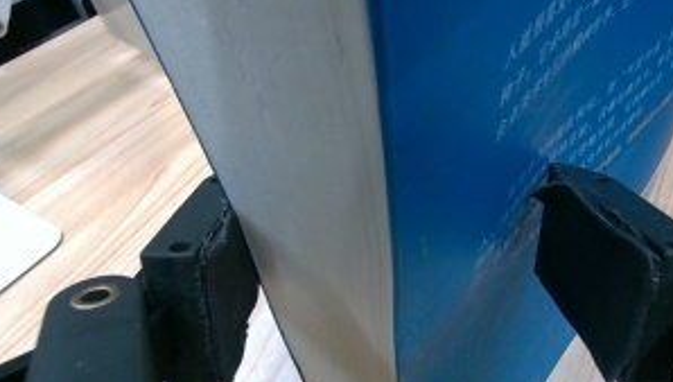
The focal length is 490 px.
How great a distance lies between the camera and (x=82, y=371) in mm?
58

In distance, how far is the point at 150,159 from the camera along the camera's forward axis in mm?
303

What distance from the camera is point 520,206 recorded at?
88 mm

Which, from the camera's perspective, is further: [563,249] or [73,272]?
[73,272]

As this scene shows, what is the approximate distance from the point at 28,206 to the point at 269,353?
18.3cm

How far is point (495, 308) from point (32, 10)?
2224 millimetres

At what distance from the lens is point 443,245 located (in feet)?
0.234

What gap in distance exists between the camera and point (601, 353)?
0.078 m

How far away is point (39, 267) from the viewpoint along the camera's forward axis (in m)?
0.251

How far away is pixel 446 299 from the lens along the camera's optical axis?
0.258ft

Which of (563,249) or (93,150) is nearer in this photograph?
(563,249)

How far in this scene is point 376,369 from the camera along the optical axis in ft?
0.281

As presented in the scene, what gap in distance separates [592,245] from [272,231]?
0.054 metres

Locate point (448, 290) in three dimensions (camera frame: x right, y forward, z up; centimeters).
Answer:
(1.8, 7.8, -1.6)

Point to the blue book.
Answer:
[522, 77]

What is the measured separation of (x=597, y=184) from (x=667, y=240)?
2.0 centimetres

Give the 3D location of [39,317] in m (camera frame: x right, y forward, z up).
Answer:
(-0.134, 0.228, -0.058)

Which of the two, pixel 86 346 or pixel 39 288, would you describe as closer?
pixel 86 346
